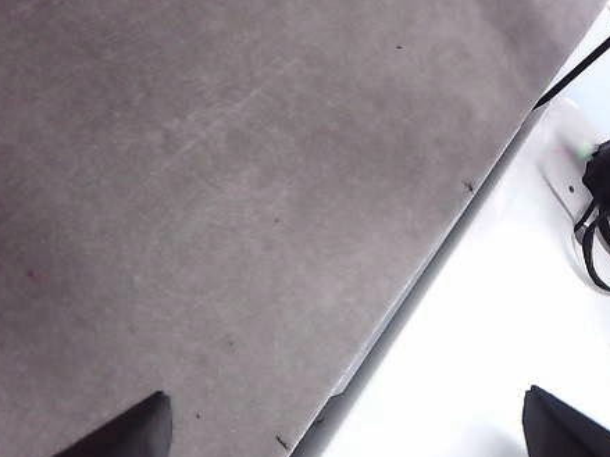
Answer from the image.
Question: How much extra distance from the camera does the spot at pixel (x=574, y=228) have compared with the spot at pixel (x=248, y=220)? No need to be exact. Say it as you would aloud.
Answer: thirteen centimetres

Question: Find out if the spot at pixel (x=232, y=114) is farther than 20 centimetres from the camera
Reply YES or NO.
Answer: YES

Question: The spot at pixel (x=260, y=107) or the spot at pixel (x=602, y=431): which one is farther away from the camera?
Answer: the spot at pixel (x=260, y=107)

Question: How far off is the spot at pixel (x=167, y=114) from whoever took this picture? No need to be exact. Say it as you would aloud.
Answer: thirty-three centimetres

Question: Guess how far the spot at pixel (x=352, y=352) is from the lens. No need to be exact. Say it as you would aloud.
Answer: thirty-five centimetres

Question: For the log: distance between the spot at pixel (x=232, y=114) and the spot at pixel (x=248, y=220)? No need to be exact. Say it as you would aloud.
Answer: six centimetres

